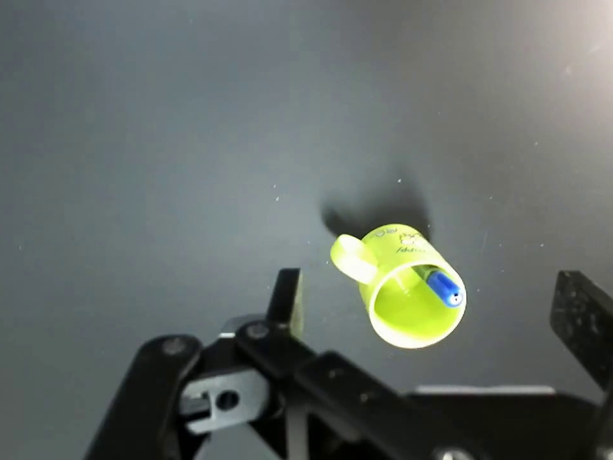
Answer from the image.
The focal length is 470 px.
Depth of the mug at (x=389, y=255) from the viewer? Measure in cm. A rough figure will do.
About 41 cm from the camera.
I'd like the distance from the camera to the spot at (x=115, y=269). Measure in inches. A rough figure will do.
Estimated at 18 in.
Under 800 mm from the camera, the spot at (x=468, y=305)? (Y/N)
Y
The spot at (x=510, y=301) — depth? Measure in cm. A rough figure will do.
Its depth is about 52 cm.
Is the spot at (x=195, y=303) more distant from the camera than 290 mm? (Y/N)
Y
